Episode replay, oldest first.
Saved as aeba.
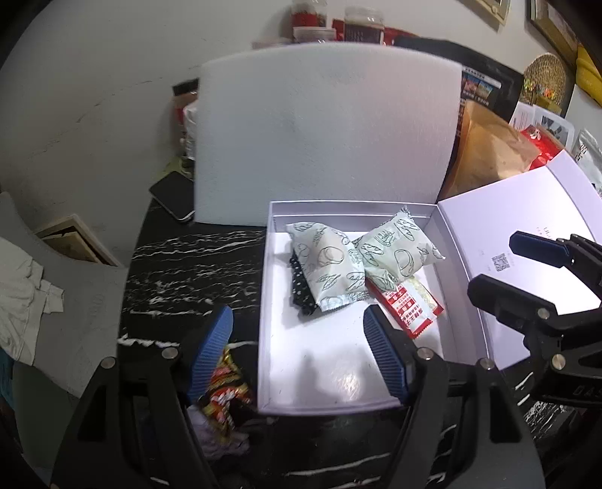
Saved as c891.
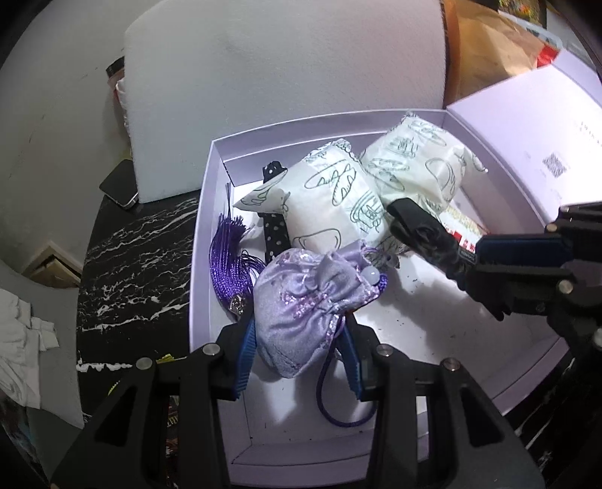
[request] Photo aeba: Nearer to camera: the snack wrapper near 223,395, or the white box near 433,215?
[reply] snack wrapper
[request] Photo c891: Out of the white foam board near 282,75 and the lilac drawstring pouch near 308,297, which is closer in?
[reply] lilac drawstring pouch
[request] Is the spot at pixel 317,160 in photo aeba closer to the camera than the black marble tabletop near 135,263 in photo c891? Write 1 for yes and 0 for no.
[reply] 0
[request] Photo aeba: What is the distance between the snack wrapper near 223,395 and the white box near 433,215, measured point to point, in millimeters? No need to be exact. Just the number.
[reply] 319
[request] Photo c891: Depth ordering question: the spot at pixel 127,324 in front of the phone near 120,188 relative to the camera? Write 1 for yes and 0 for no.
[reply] 1
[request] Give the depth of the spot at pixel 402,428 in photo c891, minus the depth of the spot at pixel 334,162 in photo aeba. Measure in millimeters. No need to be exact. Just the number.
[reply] -222
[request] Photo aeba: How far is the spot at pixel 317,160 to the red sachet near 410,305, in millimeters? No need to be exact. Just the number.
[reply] 201
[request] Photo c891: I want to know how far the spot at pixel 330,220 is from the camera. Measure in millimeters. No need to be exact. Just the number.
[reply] 103
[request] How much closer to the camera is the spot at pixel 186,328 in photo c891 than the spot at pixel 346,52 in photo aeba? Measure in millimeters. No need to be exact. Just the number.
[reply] 41
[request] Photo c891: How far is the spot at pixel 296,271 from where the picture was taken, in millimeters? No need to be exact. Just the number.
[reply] 91
